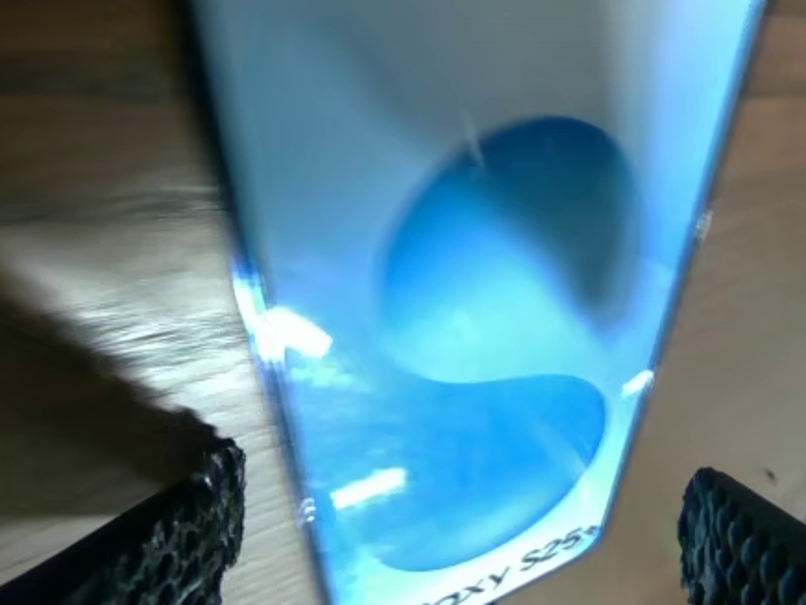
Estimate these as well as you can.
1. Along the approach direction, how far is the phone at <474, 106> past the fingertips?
9 mm forward.
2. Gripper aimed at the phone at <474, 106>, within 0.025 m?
No.
